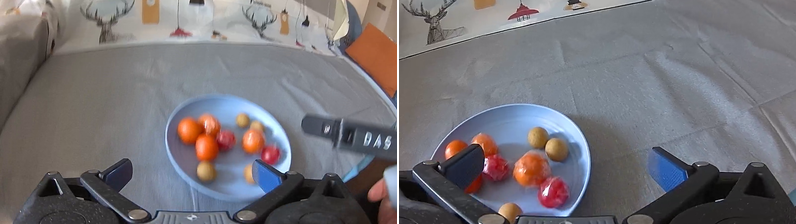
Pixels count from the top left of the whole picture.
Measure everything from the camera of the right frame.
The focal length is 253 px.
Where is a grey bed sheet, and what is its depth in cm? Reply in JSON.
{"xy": [636, 81], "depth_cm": 38.3}
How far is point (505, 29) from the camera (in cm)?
58.7
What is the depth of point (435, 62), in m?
0.52
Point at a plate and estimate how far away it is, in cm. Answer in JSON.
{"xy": [514, 113], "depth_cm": 34.2}
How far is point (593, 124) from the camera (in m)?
0.33
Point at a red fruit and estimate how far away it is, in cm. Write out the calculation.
Location: (554, 192)
Edges: (540, 185), (566, 201)
Apparent span = sqrt((566 - 540)**2 + (201 - 185)**2) = 31 px
Actual span ~ 3.0 cm
Distance from the camera = focal length * actual span / apparent span = 253 * 3.0 / 31 = 24.5 cm
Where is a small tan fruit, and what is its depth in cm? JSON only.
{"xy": [509, 211], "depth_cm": 21.0}
